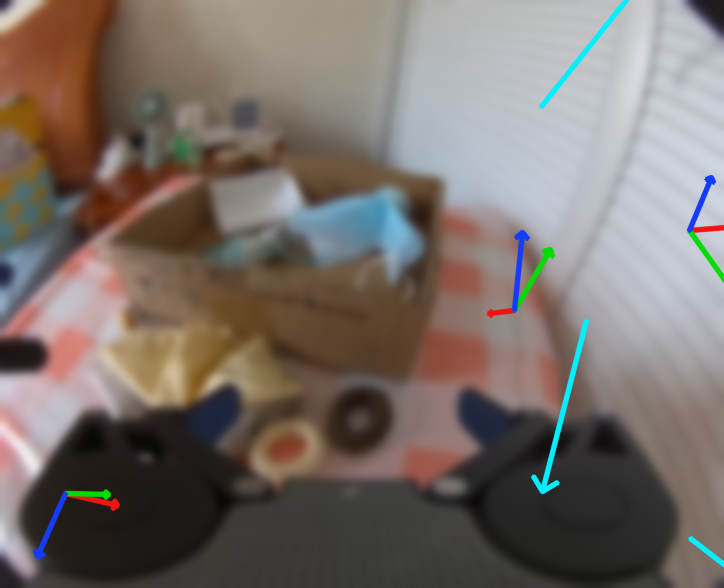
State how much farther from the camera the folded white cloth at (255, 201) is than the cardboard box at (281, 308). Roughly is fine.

13 centimeters

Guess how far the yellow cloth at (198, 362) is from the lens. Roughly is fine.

21 centimeters

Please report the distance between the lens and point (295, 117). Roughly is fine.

89 centimeters

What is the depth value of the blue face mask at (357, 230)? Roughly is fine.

32 centimeters

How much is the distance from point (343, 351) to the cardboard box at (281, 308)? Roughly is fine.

5 centimeters

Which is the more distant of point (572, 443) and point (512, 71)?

Point (512, 71)

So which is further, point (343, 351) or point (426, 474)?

Point (343, 351)

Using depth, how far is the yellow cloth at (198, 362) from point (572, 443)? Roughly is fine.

22 centimeters

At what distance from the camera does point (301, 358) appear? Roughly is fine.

24 centimeters

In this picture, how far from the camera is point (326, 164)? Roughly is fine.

39 centimeters

